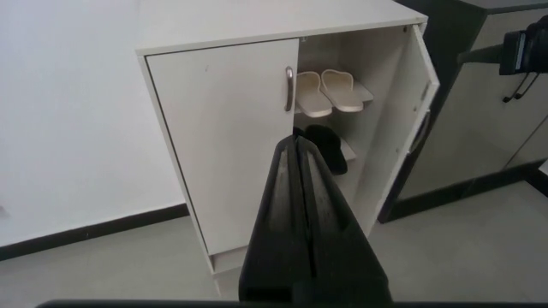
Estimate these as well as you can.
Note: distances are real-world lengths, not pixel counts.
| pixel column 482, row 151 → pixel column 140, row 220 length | 46.4 inches |
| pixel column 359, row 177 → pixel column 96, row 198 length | 31.9 inches |
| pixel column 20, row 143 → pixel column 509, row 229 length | 63.4 inches |
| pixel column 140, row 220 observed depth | 38.5 inches |
